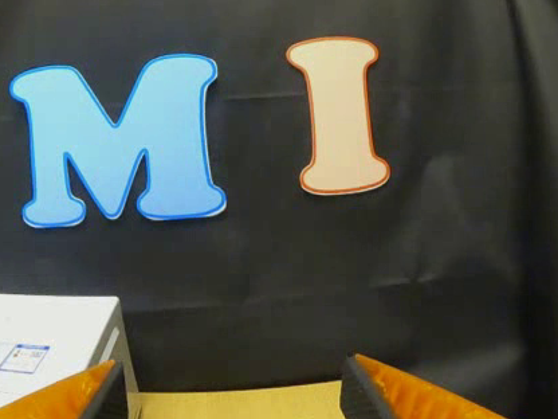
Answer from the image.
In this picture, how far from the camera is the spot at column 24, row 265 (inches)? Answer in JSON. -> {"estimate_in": 25.3}
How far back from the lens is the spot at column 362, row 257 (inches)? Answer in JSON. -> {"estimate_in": 29.9}
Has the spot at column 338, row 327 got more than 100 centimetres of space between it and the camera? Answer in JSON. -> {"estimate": false}
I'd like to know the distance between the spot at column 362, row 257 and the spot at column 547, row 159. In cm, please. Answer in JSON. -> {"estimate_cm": 39.3}
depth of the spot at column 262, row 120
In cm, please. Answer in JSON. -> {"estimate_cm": 69.7}
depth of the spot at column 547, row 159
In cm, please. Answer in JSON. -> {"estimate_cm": 65.2}
